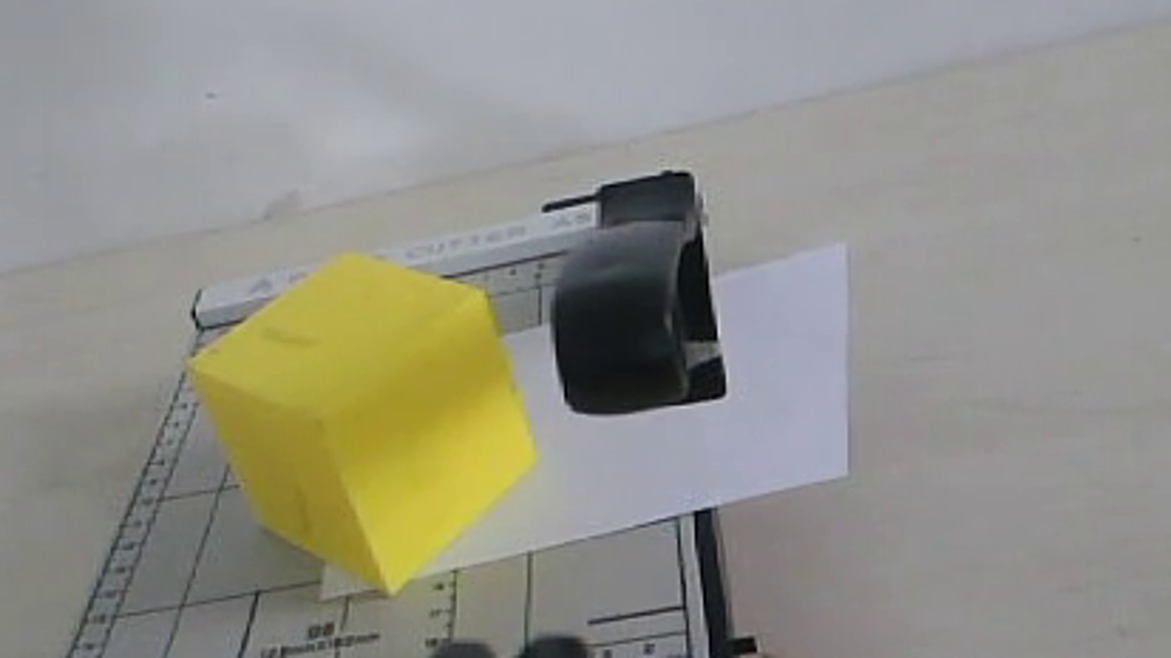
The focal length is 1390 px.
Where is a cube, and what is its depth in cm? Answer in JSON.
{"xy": [364, 404], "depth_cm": 34.9}
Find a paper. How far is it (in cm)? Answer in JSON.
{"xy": [611, 475], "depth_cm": 38.8}
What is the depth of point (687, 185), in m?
0.49
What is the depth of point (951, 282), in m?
0.49
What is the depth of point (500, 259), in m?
0.50
